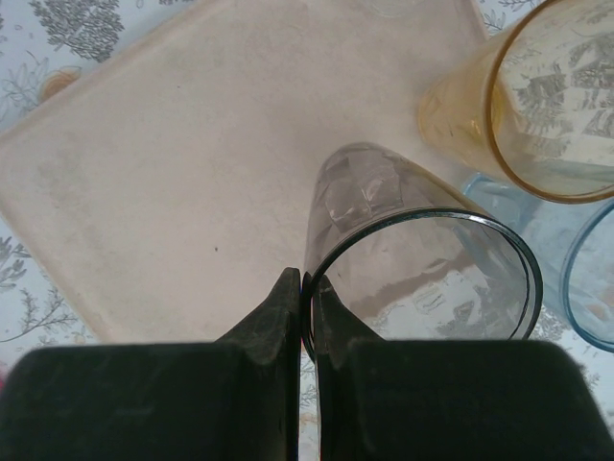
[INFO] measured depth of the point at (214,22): 264 mm.
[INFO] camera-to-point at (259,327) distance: 87 mm.
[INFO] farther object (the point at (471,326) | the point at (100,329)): The point at (100,329).
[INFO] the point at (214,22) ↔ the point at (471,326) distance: 254 mm.
